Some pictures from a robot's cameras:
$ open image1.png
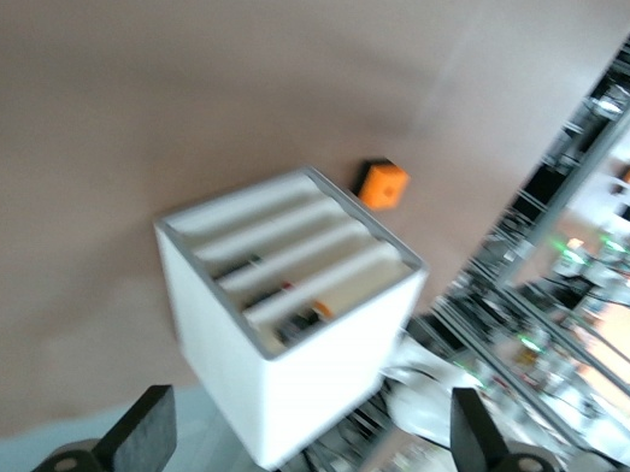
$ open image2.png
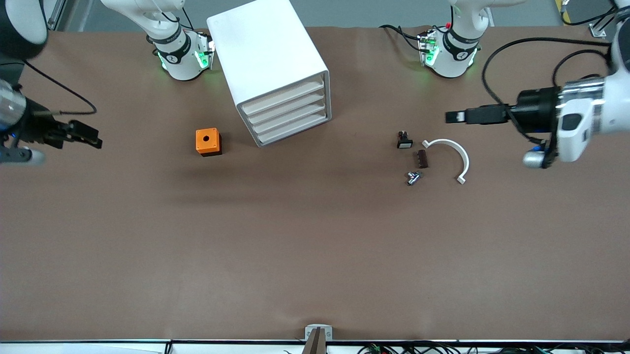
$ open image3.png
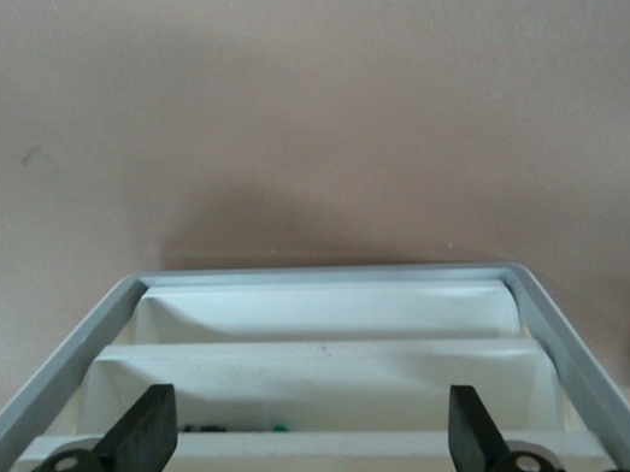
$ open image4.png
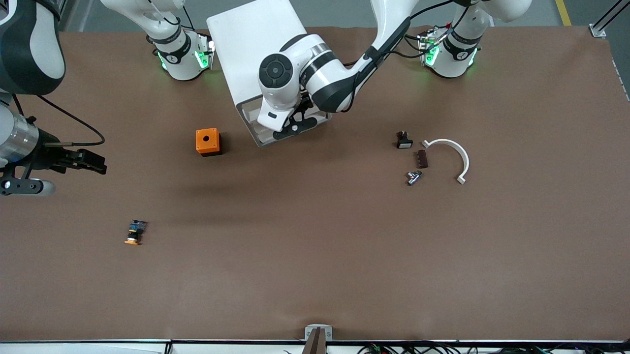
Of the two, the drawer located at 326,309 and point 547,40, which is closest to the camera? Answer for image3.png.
Point 547,40.
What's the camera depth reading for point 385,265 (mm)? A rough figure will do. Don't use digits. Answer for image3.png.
Three hundred thirty-three millimetres.
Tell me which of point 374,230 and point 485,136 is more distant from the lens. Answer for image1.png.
Point 485,136.
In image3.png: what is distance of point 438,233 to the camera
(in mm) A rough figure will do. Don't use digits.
Three hundred eighteen millimetres.
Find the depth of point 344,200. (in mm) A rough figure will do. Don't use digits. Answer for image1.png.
Seven hundred seventy-one millimetres.
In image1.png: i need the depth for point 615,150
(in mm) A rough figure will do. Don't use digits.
Two thousand twelve millimetres.
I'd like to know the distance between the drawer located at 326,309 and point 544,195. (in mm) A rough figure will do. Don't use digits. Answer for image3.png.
One hundred sixty-four millimetres.
